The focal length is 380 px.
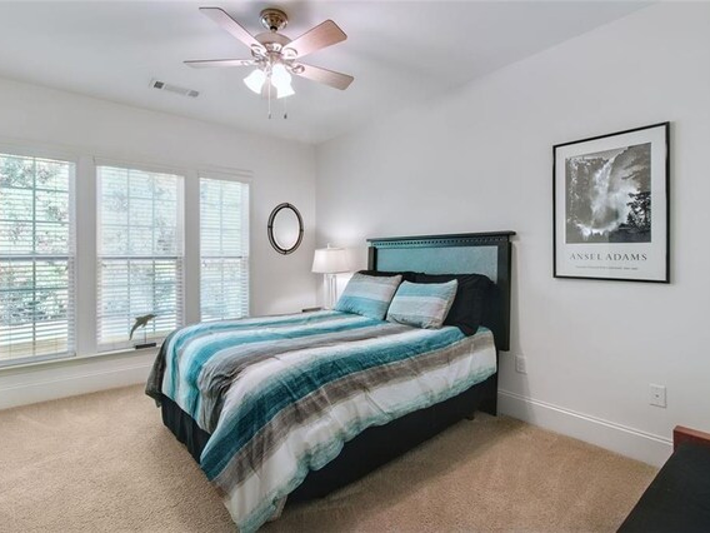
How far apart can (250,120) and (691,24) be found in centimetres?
358

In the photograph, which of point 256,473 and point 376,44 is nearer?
point 256,473

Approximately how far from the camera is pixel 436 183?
3.50 m

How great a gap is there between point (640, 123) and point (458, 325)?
1.68 m

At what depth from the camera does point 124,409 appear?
301 cm

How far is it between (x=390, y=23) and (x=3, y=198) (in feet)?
10.9

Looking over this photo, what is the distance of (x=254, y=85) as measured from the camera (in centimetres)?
243

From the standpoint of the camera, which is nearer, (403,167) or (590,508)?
(590,508)

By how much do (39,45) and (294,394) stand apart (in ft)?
9.83

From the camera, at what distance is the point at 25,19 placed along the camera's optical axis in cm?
231

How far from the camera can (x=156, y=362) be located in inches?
106

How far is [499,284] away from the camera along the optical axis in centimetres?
295

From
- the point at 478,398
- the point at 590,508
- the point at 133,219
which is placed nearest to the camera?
the point at 590,508

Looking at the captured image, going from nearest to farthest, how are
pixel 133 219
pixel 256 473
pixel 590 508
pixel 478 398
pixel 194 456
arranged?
pixel 256 473 → pixel 590 508 → pixel 194 456 → pixel 478 398 → pixel 133 219

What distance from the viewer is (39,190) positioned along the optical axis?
316 cm

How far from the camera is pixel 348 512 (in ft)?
5.93

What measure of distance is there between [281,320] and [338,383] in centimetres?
119

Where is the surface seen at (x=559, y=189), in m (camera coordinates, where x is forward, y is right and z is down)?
(2.64, 1.42, -0.54)

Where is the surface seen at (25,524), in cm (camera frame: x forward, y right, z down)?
(172, -154, 121)

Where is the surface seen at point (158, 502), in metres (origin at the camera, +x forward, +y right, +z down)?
(1.89, -1.00, 1.20)

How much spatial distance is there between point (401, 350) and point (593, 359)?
1.34 m

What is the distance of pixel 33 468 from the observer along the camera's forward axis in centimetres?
217

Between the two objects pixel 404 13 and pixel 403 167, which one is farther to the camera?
pixel 403 167
